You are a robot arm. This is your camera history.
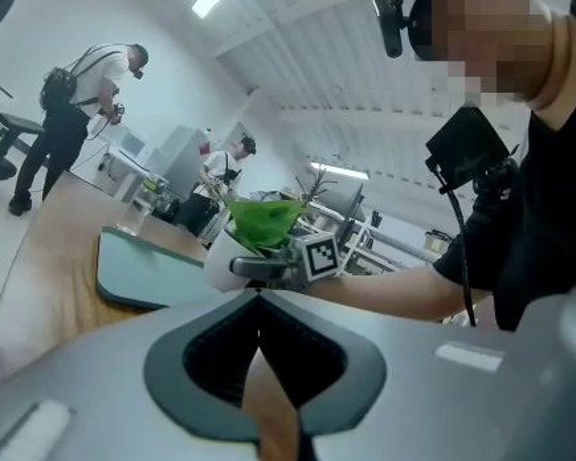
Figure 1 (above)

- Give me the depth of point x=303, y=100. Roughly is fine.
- About 2.7 m.
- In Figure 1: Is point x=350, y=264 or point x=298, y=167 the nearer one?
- Point x=350, y=264.
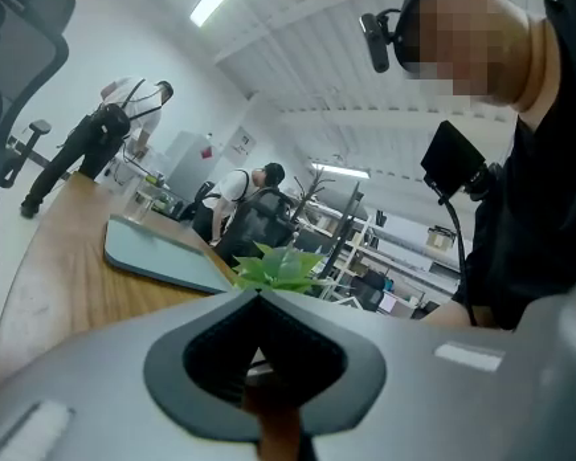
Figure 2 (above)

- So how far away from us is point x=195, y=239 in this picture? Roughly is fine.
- About 0.8 m.
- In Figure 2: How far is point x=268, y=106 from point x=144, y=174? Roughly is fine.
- About 2.6 m.
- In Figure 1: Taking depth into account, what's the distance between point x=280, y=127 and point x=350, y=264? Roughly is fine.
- About 2.8 m.
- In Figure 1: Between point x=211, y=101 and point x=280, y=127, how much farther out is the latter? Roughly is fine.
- About 1.0 m.
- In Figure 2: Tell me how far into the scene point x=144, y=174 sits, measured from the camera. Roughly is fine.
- About 1.5 m.
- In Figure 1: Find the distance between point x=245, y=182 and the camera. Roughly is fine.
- About 3.3 m.
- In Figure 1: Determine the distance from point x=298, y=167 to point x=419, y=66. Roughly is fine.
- About 3.1 m.
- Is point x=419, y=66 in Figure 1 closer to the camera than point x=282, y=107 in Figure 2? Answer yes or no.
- Yes.
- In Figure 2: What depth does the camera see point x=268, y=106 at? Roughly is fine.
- About 3.1 m.
